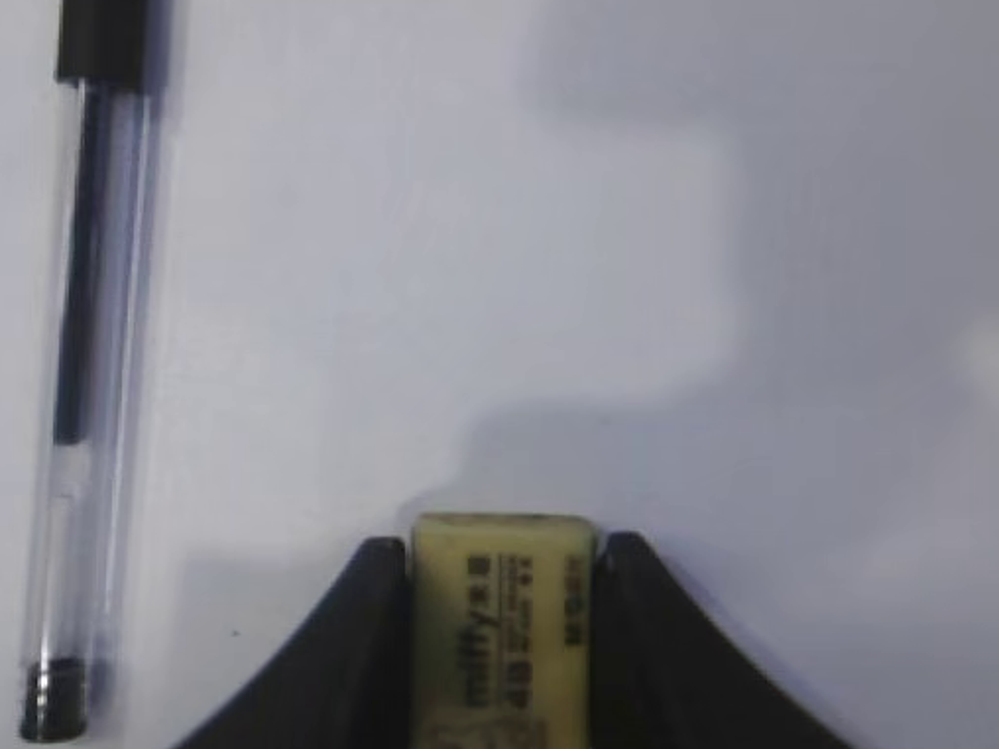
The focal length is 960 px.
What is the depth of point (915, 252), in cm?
12.3
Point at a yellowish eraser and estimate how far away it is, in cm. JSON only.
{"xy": [498, 578], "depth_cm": 10.7}
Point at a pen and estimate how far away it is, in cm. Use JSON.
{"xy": [101, 61], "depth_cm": 12.5}
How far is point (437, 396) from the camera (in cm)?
12.6
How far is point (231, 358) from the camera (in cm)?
12.9
